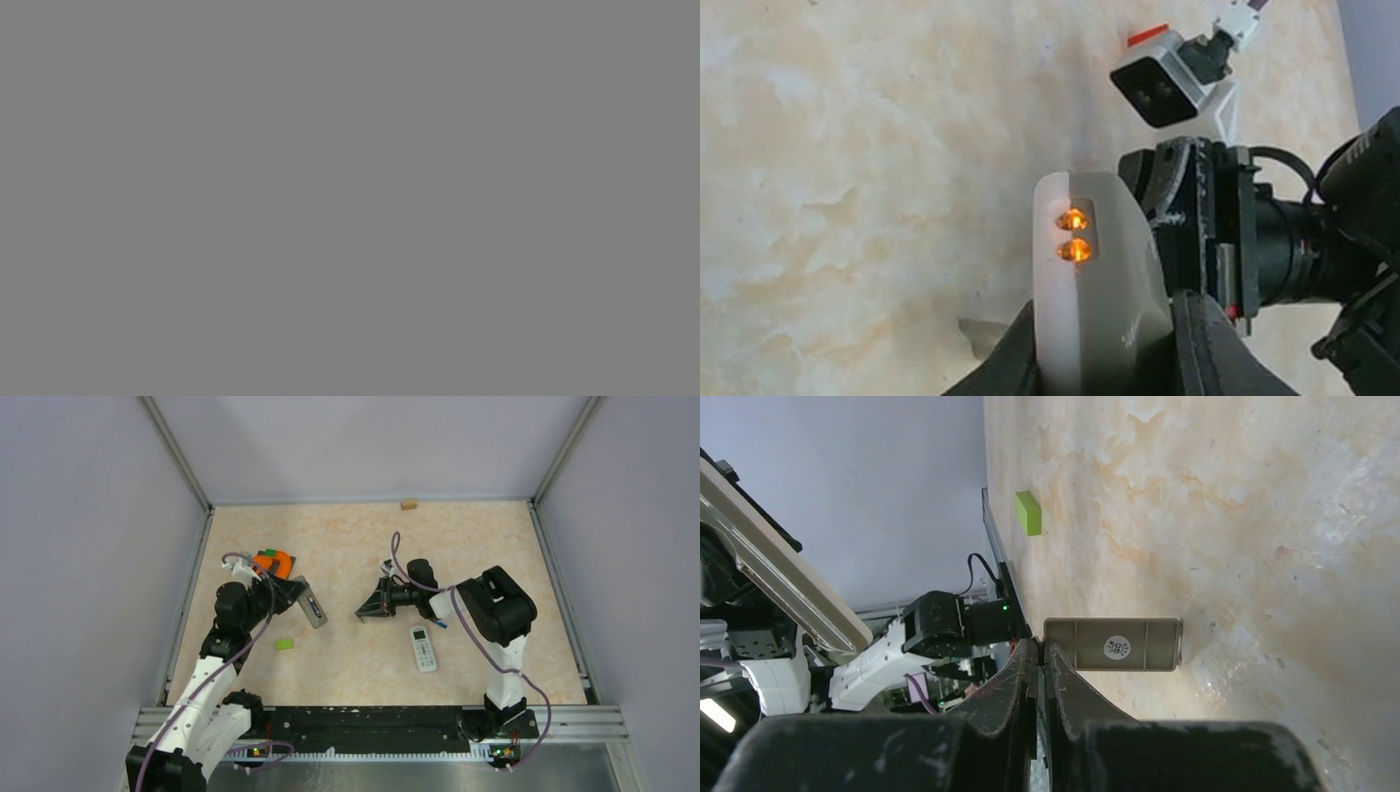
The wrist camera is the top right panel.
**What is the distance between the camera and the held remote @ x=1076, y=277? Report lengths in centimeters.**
12.1 centimeters from the camera.

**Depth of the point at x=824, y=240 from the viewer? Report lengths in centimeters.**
It's roughly 33.9 centimeters from the lens.

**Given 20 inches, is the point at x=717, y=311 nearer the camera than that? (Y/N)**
Y

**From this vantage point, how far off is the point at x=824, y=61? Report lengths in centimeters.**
The camera is 35.7 centimeters from the point at x=824, y=61.

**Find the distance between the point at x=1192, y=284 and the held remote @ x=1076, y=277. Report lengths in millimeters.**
Best guess: 245 millimeters.

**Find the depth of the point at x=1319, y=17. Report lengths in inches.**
31.8 inches or so.

